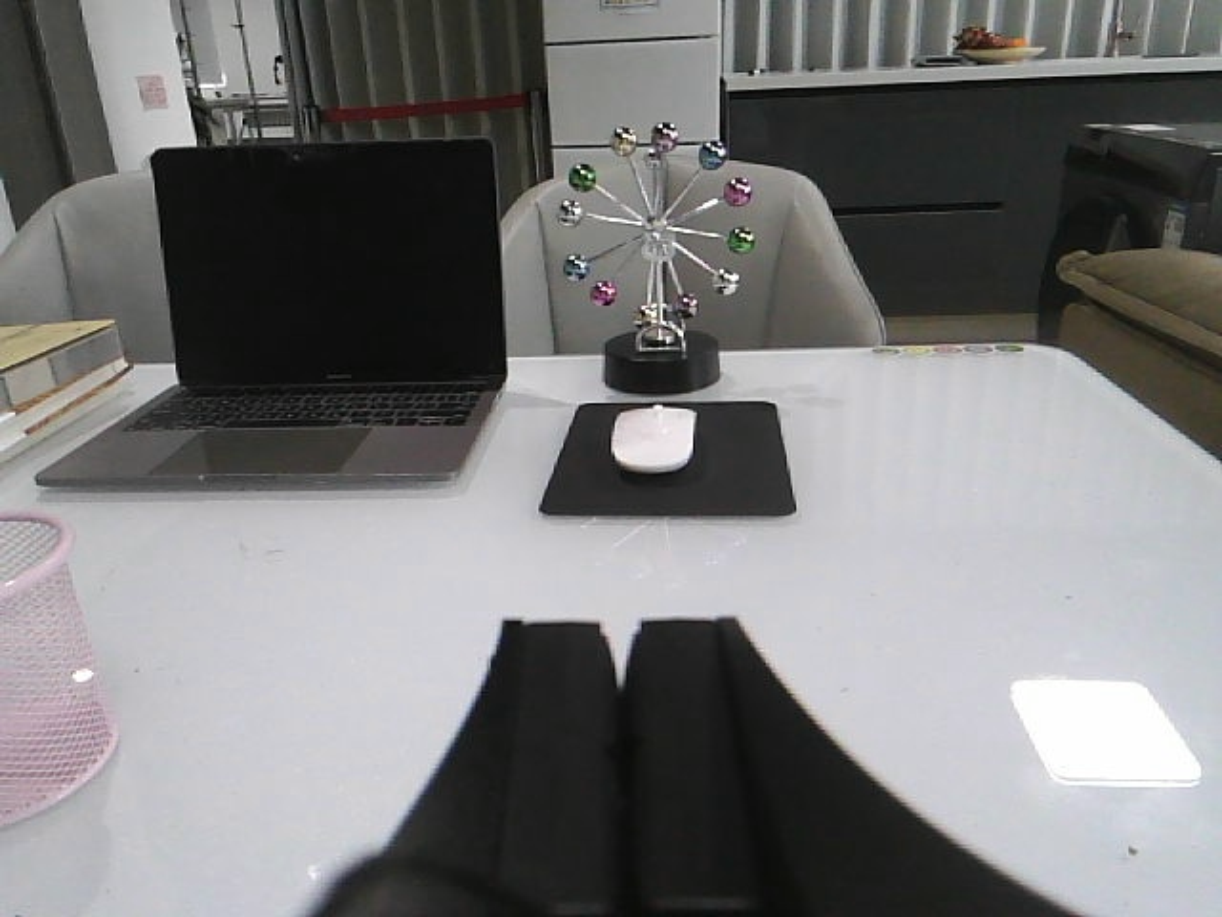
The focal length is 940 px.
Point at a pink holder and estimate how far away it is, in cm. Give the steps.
Pixel: (41, 660)
Edge pixels: (59, 522), (59, 801)
Span in pixels = 801 - 522 = 279 px
Actual span ≈ 11.1 cm
Depth = focal length · actual span / span in pixels = 940 · 11.1 / 279 = 37.4 cm
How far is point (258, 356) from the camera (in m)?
0.839
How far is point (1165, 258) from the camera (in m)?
1.405
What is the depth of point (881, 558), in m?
0.526
